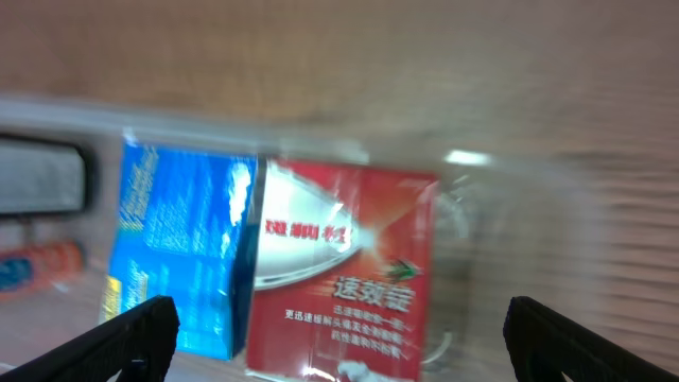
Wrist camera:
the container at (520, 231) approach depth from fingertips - 9 centimetres
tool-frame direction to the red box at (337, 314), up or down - down
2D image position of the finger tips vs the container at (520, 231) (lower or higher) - lower
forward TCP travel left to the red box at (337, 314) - 3 centimetres
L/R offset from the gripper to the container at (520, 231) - right: 10 centimetres
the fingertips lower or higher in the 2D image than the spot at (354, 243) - lower
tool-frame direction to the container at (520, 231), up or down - down
